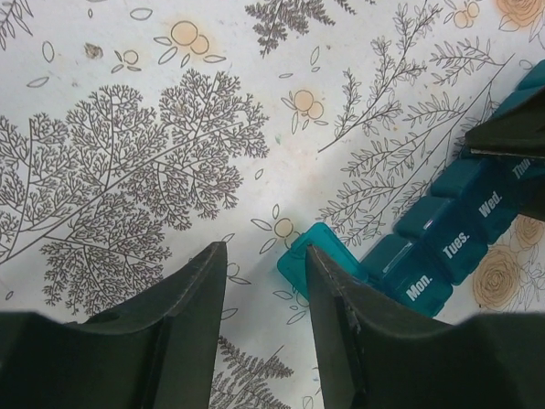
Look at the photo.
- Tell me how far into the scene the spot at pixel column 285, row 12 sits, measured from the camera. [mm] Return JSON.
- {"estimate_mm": 164}
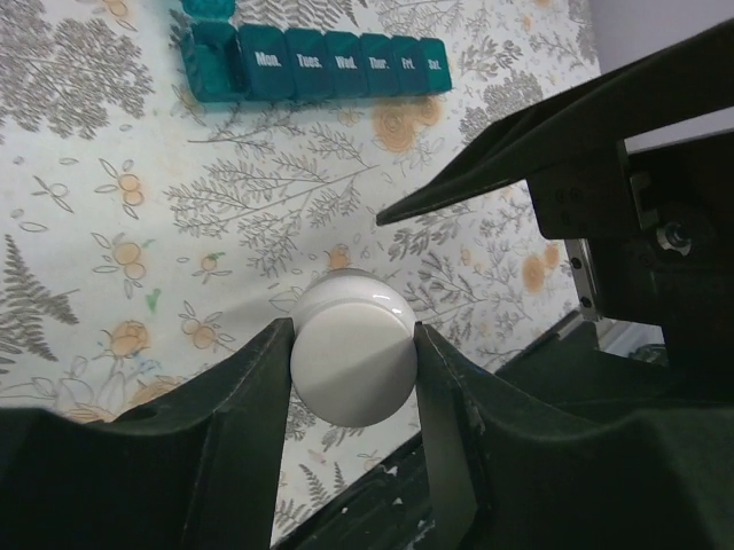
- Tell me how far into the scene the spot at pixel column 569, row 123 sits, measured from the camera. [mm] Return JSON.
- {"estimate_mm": 146}
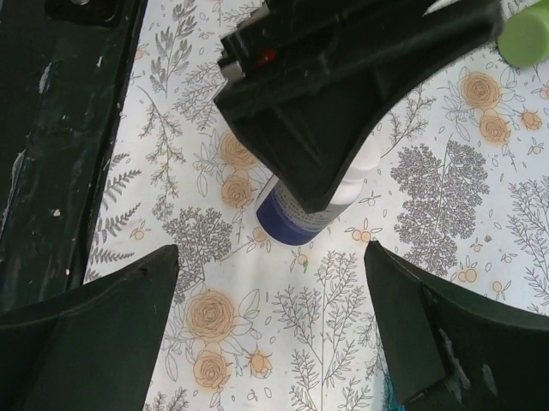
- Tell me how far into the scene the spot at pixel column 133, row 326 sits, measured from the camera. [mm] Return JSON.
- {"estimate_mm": 103}
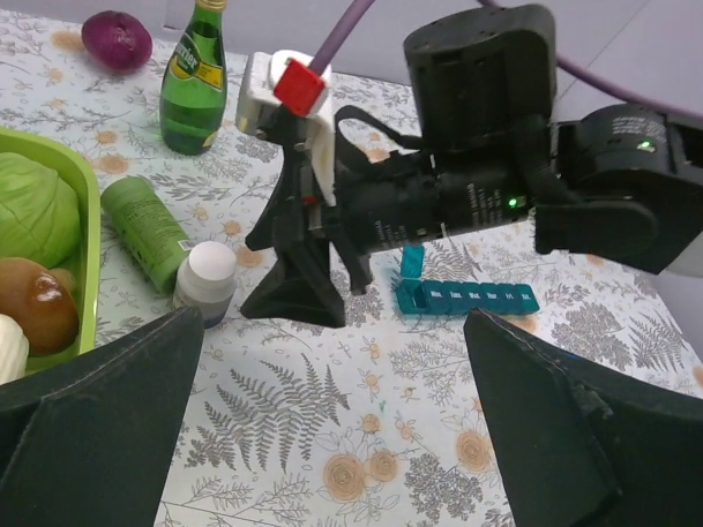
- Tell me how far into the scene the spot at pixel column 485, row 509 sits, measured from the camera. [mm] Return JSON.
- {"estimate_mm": 439}
